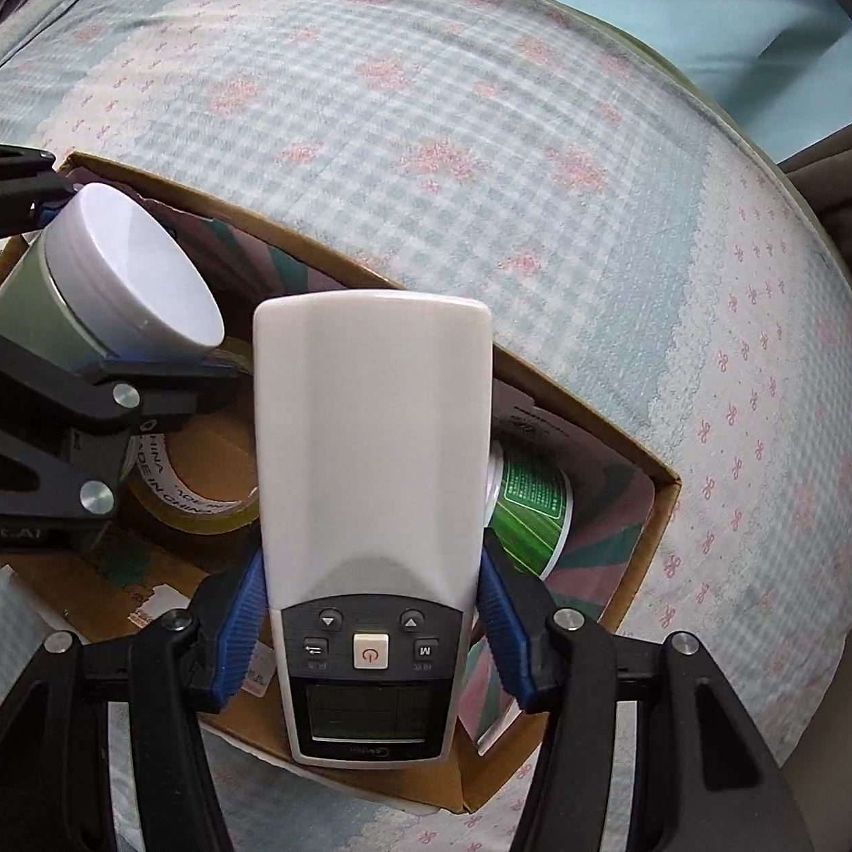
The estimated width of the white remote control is 55 mm.
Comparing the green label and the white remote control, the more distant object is the green label.
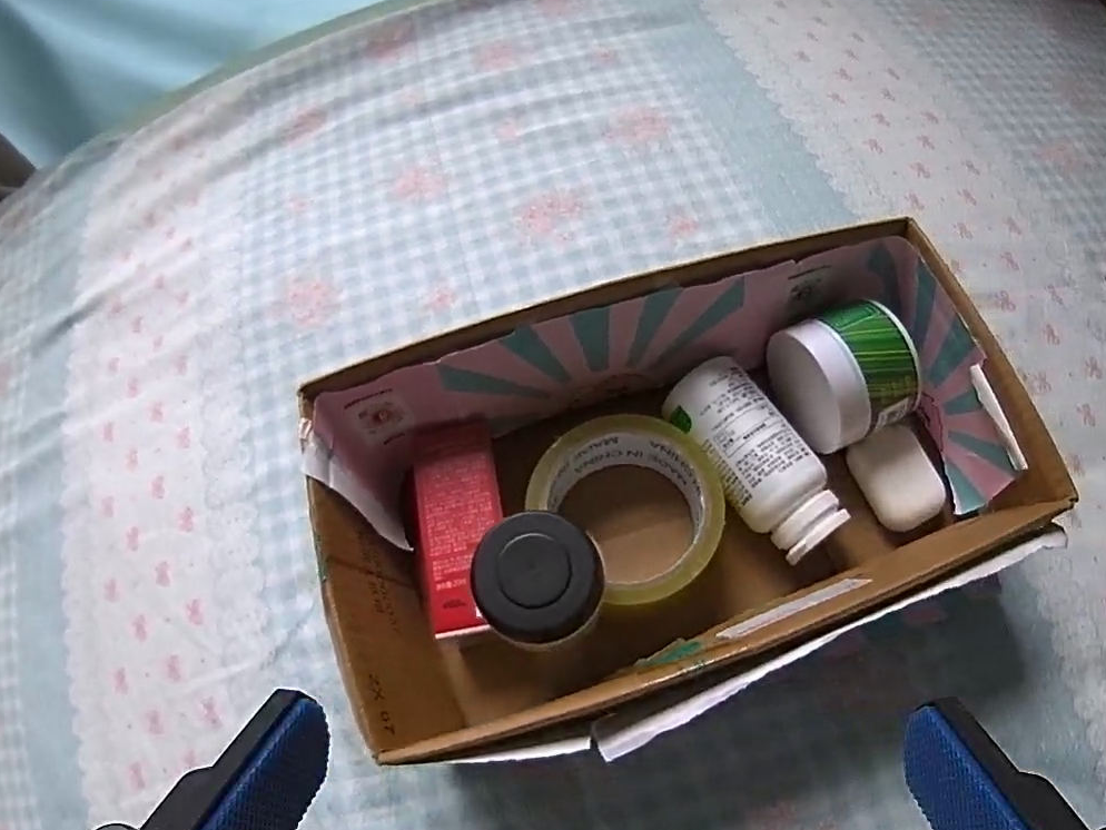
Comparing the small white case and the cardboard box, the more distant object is the small white case.
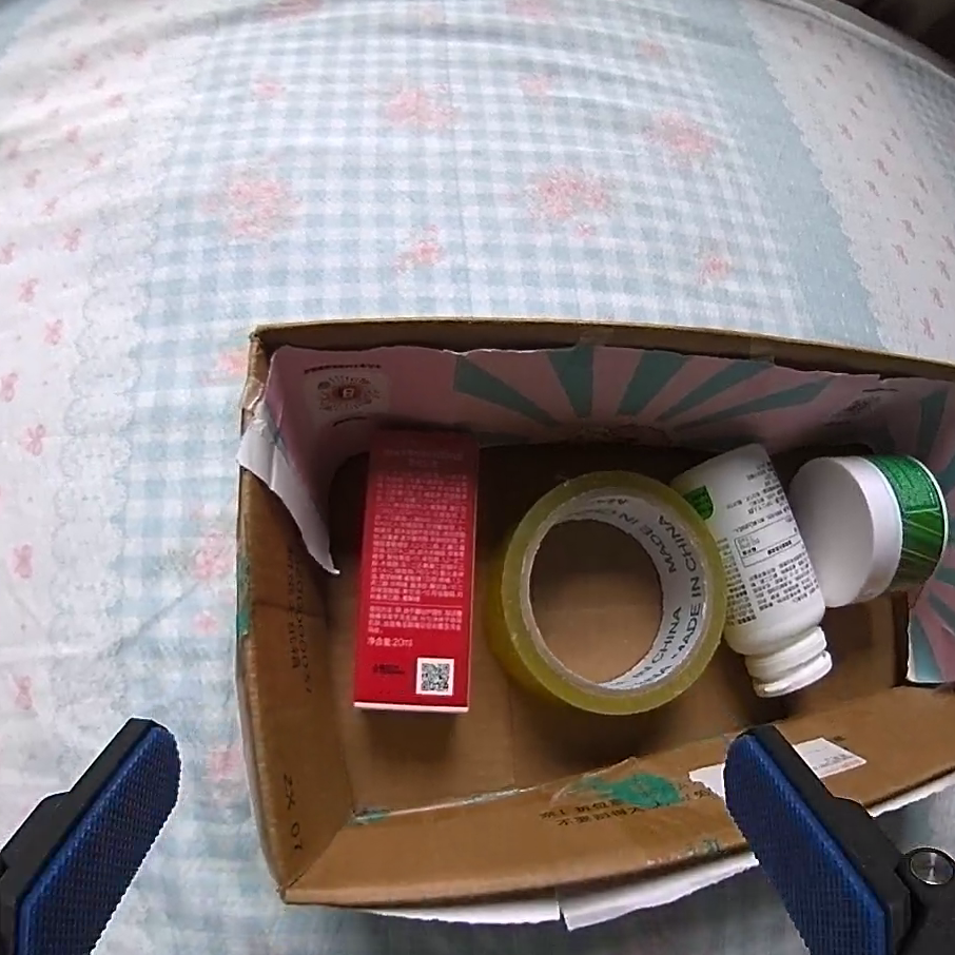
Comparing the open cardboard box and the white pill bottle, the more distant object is the white pill bottle.
